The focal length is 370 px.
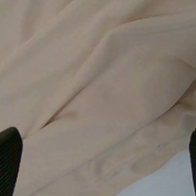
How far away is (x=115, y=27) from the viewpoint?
0.778ft

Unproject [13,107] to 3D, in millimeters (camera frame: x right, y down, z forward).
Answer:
(-67, 8, 300)

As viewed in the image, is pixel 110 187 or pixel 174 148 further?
pixel 110 187

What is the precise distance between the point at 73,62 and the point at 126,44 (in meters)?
0.045

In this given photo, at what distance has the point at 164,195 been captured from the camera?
0.977 feet

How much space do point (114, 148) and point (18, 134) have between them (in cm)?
14.8

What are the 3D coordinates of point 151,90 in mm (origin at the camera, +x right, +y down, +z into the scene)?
(36, -5, 243)

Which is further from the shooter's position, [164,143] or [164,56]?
[164,143]

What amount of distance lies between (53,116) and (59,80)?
0.115ft

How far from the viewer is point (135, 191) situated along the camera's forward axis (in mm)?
305

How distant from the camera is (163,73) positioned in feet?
0.755

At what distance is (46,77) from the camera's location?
0.910 feet

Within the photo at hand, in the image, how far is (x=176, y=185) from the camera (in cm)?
29.0

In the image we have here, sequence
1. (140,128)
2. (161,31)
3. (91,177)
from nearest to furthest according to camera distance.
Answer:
(161,31) < (140,128) < (91,177)

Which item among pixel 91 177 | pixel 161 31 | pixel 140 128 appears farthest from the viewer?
pixel 91 177

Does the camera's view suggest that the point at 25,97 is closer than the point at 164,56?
No

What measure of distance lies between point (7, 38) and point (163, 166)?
0.153 m

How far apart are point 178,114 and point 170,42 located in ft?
0.190

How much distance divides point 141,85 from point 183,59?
0.041 metres

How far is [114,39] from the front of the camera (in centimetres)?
23.9

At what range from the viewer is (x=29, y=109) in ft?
0.969

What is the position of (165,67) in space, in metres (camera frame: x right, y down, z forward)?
(0.042, -0.019, 0.227)

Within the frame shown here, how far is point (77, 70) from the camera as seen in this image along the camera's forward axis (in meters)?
0.267
